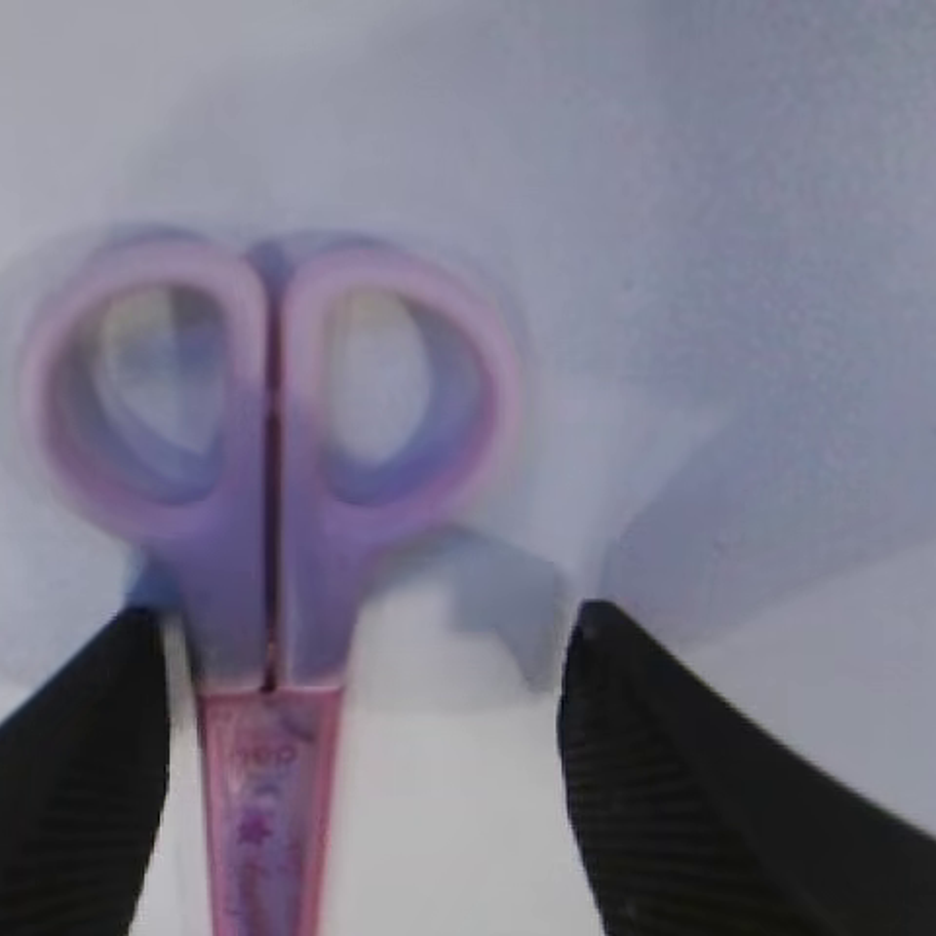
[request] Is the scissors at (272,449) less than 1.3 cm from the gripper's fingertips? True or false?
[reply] False.
